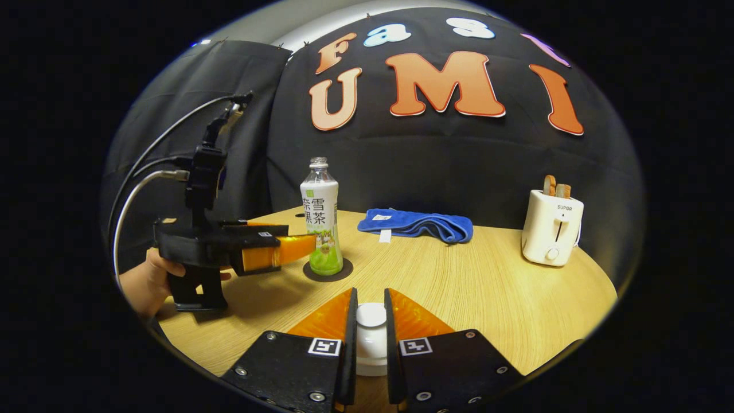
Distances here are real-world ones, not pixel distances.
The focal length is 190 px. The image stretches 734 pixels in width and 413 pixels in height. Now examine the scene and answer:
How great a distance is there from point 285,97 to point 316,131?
1.359 feet

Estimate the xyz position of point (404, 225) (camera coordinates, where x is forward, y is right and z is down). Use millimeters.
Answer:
(506, 100, 45)

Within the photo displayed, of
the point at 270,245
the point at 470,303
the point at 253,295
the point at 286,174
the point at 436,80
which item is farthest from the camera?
the point at 286,174

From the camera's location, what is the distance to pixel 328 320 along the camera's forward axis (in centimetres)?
9.7

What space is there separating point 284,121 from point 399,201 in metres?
0.76

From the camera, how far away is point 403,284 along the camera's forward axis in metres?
0.28

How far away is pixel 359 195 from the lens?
67.6cm

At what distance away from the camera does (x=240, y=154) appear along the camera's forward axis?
2.371 ft

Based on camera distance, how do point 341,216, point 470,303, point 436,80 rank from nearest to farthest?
1. point 470,303
2. point 436,80
3. point 341,216

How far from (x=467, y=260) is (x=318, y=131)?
0.74 metres

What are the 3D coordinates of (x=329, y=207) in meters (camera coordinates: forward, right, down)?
(0.274, -0.060, -0.006)

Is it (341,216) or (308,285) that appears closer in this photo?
(308,285)

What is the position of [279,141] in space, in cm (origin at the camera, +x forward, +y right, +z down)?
(82.8, -47.2, -41.5)

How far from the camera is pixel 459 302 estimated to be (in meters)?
0.21

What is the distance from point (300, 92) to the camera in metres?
0.70

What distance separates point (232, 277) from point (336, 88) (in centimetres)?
81.8

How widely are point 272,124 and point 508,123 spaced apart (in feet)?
3.62

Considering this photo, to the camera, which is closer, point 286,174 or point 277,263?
point 277,263

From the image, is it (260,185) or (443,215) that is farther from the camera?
(260,185)

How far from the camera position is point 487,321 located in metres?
0.16

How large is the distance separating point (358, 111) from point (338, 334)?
698 millimetres

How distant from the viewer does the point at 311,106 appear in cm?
68.8

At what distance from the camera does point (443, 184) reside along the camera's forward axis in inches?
20.31
